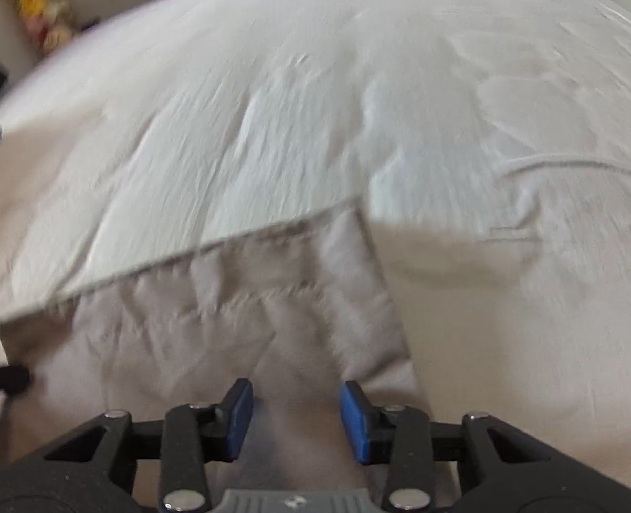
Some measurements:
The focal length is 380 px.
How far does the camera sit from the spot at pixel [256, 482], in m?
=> 0.139 meters.
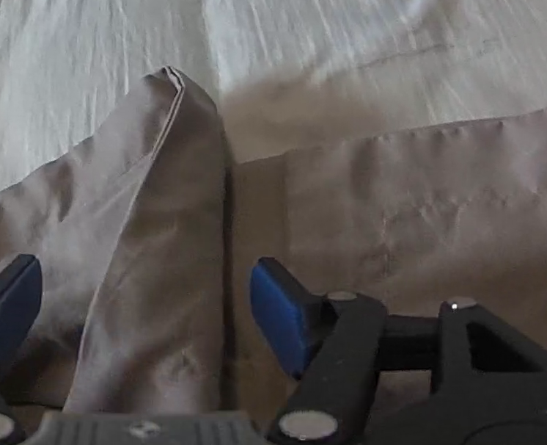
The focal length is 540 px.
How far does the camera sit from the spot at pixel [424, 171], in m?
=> 0.216 meters.
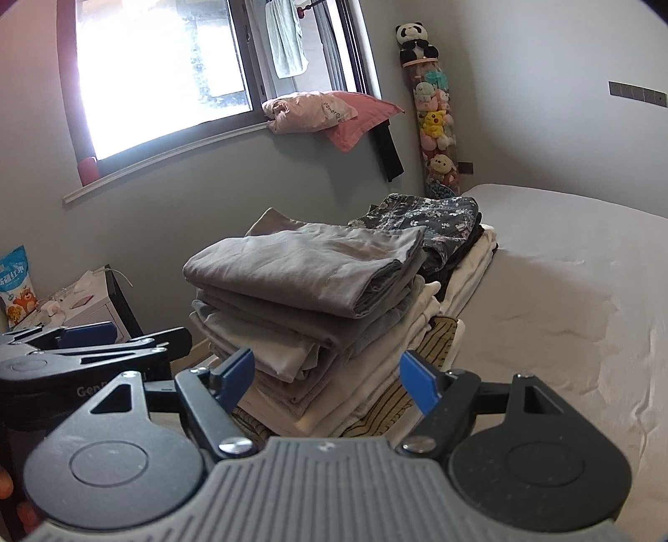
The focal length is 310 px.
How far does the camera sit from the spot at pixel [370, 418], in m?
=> 0.339 meters.
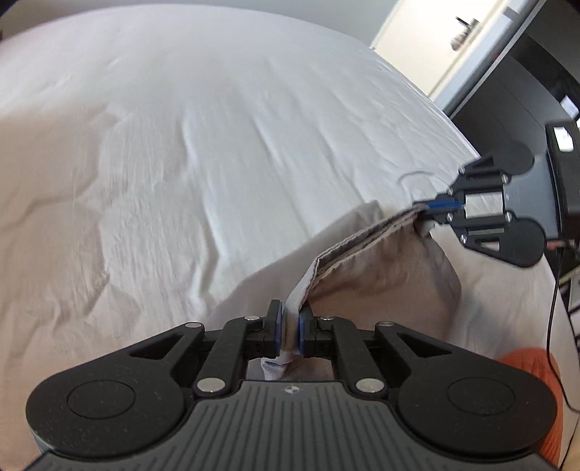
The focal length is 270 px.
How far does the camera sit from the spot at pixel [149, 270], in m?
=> 0.225 meters.
